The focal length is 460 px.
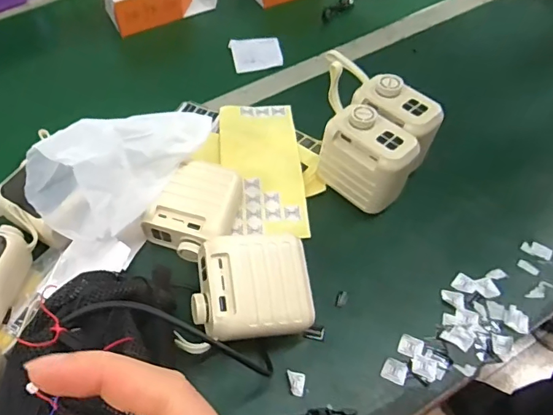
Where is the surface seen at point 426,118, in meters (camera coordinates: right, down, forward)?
(0.148, -0.091, 0.499)

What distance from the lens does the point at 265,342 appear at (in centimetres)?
43.1

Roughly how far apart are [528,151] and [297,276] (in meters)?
0.357

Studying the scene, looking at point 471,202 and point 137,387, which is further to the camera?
point 471,202

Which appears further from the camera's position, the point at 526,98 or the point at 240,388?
the point at 526,98

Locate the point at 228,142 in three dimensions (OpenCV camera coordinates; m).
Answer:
(-0.063, -0.082, 0.565)

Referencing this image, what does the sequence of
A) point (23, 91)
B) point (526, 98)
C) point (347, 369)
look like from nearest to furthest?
1. point (347, 369)
2. point (526, 98)
3. point (23, 91)

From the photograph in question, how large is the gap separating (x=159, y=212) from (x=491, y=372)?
1081mm

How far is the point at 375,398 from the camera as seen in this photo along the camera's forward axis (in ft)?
1.352

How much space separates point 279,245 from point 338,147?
135 mm

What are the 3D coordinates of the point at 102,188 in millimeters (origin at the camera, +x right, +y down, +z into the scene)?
(-150, -17, 370)

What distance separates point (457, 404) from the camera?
1169 mm

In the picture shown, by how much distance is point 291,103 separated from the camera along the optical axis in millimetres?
624

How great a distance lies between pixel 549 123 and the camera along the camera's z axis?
0.629 meters

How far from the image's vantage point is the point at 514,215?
1.794 ft

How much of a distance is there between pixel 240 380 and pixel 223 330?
6.8 centimetres

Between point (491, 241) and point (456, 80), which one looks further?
point (456, 80)

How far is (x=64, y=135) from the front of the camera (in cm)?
37.4

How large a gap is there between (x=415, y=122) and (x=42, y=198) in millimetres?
390

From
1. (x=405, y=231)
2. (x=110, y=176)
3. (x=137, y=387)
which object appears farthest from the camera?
(x=405, y=231)

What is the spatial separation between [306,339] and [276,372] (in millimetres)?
44

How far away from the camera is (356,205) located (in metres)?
0.521

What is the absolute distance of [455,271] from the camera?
0.499m
